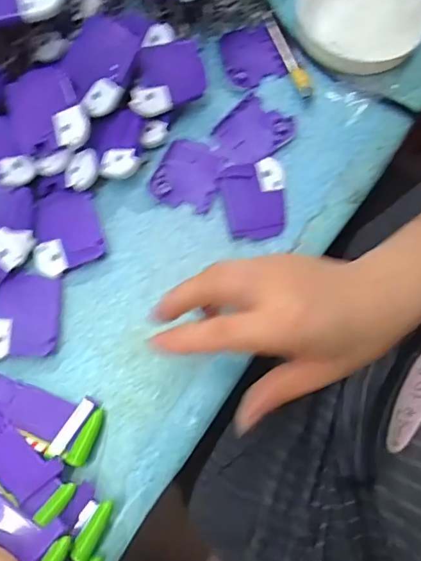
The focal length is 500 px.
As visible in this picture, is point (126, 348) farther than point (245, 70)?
No

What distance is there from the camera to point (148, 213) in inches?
15.44

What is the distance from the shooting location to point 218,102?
1.355 feet

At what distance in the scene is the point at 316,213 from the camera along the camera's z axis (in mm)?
400

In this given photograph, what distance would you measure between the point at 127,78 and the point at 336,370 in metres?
0.255

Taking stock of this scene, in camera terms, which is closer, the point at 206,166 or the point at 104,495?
the point at 104,495

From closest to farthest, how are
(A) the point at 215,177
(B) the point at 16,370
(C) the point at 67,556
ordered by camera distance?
(C) the point at 67,556
(B) the point at 16,370
(A) the point at 215,177

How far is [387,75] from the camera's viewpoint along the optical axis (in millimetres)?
419

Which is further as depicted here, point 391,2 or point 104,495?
point 391,2

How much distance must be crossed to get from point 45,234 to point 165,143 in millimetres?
123

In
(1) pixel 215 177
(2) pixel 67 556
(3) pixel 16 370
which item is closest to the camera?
(2) pixel 67 556

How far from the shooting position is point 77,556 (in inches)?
12.66

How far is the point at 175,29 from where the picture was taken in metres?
0.396

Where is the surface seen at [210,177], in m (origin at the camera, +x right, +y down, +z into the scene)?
(0.000, -0.083, 0.396)

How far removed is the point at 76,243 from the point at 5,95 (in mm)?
123

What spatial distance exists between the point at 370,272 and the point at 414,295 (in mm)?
29

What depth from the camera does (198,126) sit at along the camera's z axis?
41.1 cm

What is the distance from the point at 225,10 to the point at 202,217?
0.181 meters

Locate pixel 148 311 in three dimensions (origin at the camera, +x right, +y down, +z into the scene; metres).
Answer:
(-0.047, 0.022, 0.376)

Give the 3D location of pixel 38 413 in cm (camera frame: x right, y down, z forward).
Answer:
(-11.9, 9.1, 34.9)

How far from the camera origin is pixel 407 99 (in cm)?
42.0

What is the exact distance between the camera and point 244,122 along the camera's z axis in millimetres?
408

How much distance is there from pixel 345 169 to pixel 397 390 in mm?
172
